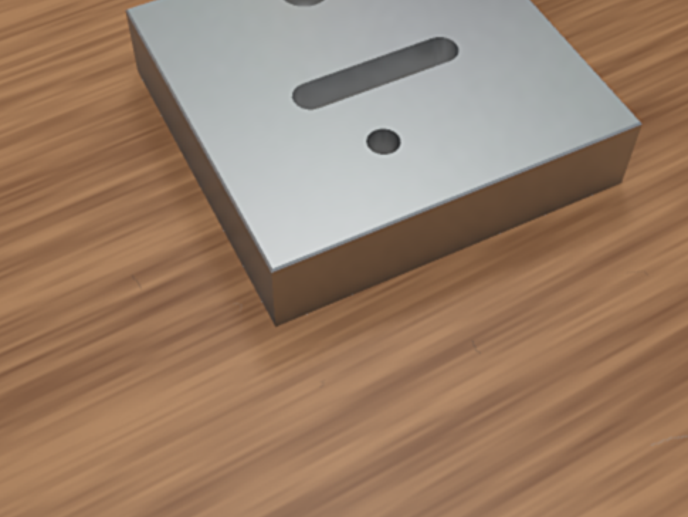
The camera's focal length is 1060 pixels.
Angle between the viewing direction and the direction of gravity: 35°
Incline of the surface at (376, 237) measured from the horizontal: 89°
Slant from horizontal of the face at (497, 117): 0°
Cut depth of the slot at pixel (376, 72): 1 centimeter
